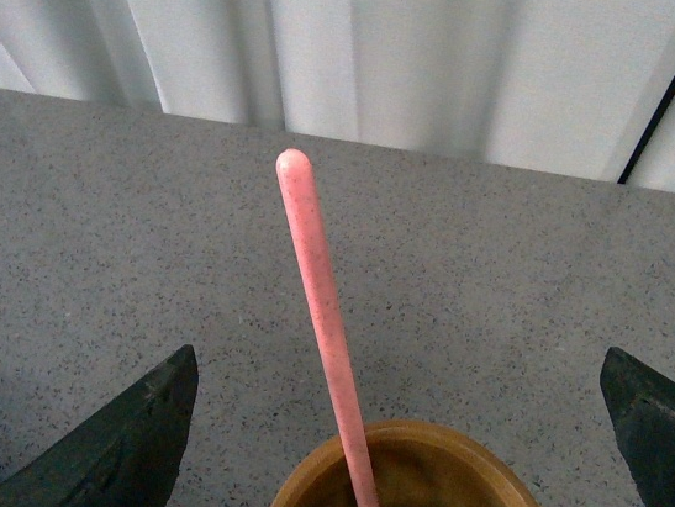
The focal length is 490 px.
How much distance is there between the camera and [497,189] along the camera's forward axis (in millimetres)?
413

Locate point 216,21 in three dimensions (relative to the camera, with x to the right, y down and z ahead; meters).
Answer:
(-0.103, -0.198, 0.416)

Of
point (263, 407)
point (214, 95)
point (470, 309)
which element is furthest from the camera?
point (214, 95)

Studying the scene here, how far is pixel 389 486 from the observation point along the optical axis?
0.505 ft

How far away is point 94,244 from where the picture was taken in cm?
38.0

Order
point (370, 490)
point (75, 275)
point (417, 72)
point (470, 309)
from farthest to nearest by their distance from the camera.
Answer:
point (417, 72), point (75, 275), point (470, 309), point (370, 490)

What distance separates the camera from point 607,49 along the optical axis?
0.339 meters

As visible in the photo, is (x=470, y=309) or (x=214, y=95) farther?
(x=214, y=95)

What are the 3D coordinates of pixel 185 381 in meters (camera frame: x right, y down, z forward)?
(-0.029, 0.024, 0.094)

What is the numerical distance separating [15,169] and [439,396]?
41.5cm

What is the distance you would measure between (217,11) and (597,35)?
0.974 ft

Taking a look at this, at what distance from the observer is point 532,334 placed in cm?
31.8

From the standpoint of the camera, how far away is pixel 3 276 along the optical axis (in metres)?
0.361

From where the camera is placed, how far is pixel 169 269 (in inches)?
14.21

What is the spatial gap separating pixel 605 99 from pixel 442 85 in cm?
13.1

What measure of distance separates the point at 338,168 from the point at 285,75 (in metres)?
0.098

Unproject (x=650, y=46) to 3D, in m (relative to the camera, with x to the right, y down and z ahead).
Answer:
(0.215, -0.143, 0.329)

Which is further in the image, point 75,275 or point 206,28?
point 206,28

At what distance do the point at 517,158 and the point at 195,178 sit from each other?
11.21 inches

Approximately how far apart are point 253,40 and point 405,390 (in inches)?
13.41

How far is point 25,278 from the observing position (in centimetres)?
35.9

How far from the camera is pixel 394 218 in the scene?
391mm

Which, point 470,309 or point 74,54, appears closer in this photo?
point 470,309
